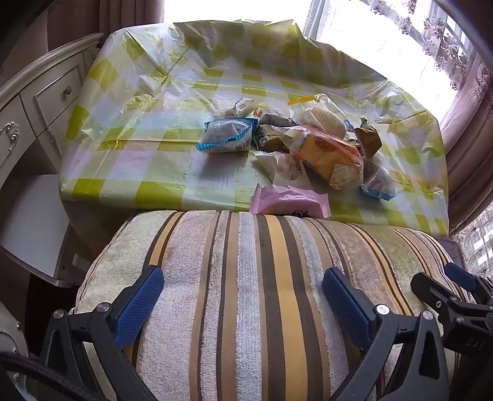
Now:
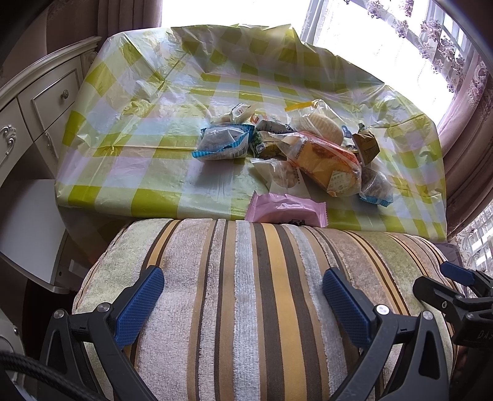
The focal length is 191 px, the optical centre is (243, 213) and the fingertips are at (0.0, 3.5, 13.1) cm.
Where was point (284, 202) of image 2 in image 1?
[287, 193]
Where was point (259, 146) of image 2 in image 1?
[262, 140]
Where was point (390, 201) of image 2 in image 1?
[392, 195]
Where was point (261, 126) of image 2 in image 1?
[264, 120]
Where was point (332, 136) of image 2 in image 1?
[334, 129]
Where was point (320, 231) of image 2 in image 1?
[322, 223]
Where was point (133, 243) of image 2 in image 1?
[137, 234]
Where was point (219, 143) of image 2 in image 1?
[223, 136]
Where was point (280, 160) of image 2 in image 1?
[283, 153]
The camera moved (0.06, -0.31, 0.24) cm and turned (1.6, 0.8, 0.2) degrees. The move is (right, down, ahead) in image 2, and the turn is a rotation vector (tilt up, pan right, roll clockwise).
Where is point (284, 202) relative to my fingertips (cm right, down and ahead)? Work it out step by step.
In image 1: (287, 193)
Lens distortion: small
Corrected for the turn = (287, 193) rotated by (-1.6, -0.8, -0.2) degrees = (284, 198)
Disparity in y = 198 - 202 = -4 px, too small to triangulate
Estimated depth ≈ 19.2 cm
Right of the camera ≈ 4.3 cm
Down from the camera ≈ -1.1 cm
From the fingertips = (right, down, depth) - fingertips = (4.3, -1.1, 19.2) - (0.0, 3.5, 13.1) = (4.3, -4.6, 6.1) cm
Would the fingertips close on that exact spot? no
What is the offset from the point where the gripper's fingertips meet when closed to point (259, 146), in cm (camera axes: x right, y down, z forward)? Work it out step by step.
In image 1: (262, 140)
Lens distortion: small
Corrected for the turn = (262, 140) rotated by (-1.6, -0.8, -0.2) degrees = (259, 146)
Disparity in x = 259 - 259 = 0 px, too small to triangulate
Estimated depth ≈ 24.5 cm
Right of the camera ≈ 2.2 cm
Down from the camera ≈ -8.9 cm
From the fingertips = (right, down, depth) - fingertips = (2.2, -8.9, 24.5) - (0.0, 3.5, 13.1) = (2.2, -12.4, 11.4) cm
Would the fingertips close on that exact spot? no
